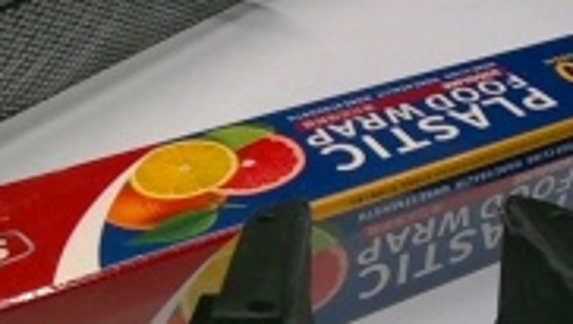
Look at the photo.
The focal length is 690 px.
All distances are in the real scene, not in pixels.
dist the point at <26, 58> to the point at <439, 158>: 197 millimeters.
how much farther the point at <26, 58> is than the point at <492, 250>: 76 millimeters.
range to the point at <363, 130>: 218 millimeters.
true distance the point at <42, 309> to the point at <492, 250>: 149 millimeters.
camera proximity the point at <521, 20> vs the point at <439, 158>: The point at <439, 158>.
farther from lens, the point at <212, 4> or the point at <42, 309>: The point at <212, 4>.
